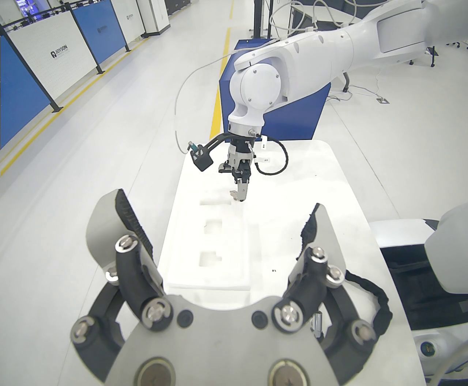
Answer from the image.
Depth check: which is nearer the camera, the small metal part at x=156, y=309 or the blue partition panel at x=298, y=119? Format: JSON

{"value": "small metal part"}

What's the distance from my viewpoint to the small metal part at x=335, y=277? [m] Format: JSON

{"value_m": 0.076}

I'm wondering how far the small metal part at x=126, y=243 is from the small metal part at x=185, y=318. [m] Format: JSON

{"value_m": 0.046}

